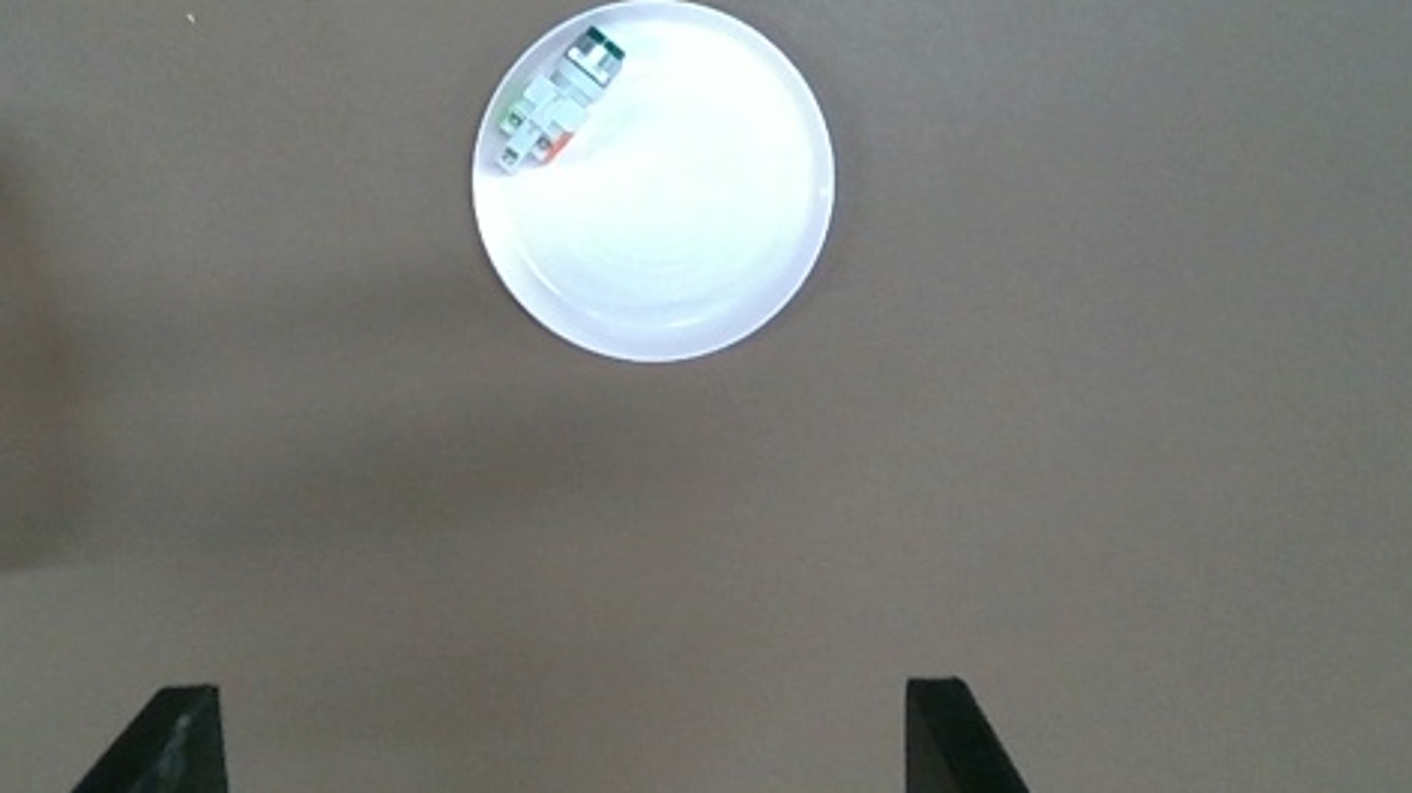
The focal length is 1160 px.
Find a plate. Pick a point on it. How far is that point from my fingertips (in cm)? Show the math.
Where the fingertips would meet: at (565, 704), depth ≈ 16.4 cm
Plate: at (671, 231), depth ≈ 60.8 cm
Ahead = object depth - fingertip depth = 60.8 - 16.4 = 44.4 cm
Right of the fingertips ≈ 2.7 cm
Down from the fingertips ≈ -8.7 cm
Total distance = sqrt(ahead^2 + right^2 + down^2) = sqrt(44.4^2 + 2.7^2 + (-8.7)^2) = 45.3 cm
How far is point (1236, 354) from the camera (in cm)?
61.0
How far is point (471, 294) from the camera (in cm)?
62.1
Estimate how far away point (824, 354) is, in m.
0.618
